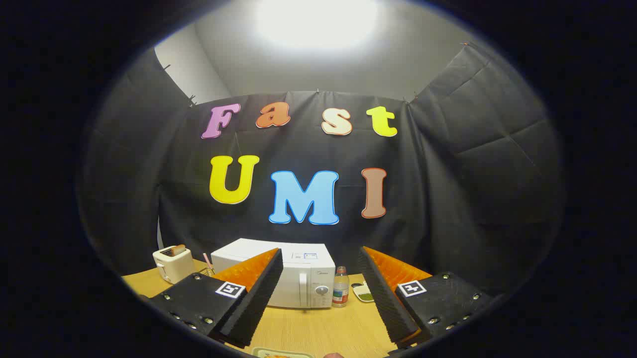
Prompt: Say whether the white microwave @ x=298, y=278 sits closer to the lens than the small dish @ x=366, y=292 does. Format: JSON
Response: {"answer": true}

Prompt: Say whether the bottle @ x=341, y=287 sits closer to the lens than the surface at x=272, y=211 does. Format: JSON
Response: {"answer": true}

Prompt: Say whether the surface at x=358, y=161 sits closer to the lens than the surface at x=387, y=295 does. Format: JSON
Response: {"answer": false}

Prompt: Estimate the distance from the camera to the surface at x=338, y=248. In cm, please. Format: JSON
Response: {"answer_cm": 74.7}

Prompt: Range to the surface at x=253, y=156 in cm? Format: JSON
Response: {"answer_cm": 83.3}

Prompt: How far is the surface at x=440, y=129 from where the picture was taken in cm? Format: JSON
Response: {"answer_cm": 67.3}

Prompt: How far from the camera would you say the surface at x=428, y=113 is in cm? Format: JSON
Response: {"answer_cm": 76.7}

